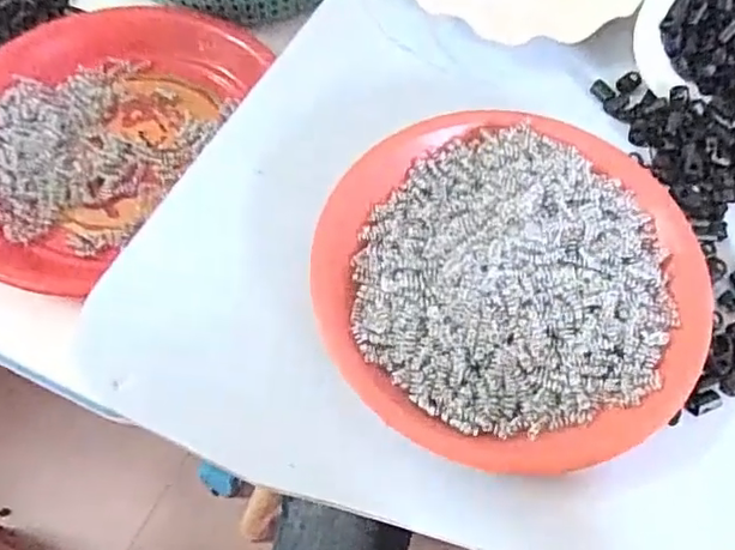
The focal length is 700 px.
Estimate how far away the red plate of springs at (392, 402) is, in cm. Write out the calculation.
Opposite edges: (309, 298), (714, 298)
True size ~ 20.6 cm
Size in pixels = 714 - 309 = 405 px
Depth = focal length * true size / size in pixels = 700 * 20.6 / 405 = 35.6 cm
